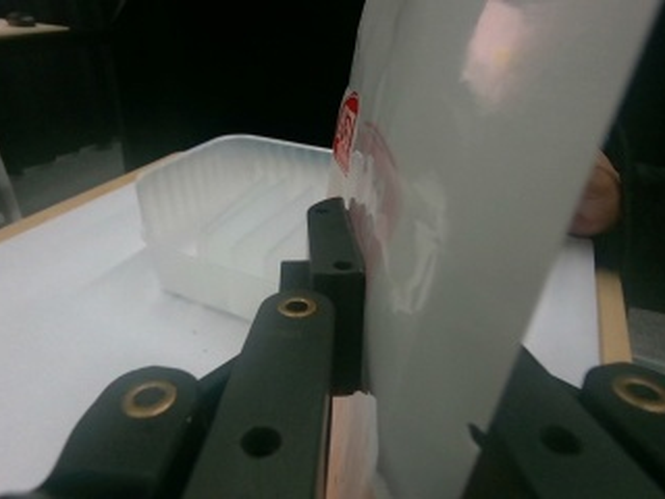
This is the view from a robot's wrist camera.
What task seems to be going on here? The gripper seems to be picking up or moving a whitish, plastic-looking item.
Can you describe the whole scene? Dark gripper parts with brass-coloured rings fill the bottom of the view, and a pale, shiny item with a red mark rises up close to the camera. Behind it, an empty translucent plastic tray sits on a white table with a wood-coloured edge. The background is mostly dark, and part of what looks like a person's hand shows at the right.
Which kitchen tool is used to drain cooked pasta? A colander
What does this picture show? A dark gripper is at a whitish, translucent item with a red mark on it, with a clear plastic tray on a white tabletop behind.
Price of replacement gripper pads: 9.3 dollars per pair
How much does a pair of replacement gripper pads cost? 9.3 dollars
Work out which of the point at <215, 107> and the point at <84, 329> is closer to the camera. The point at <84, 329>.
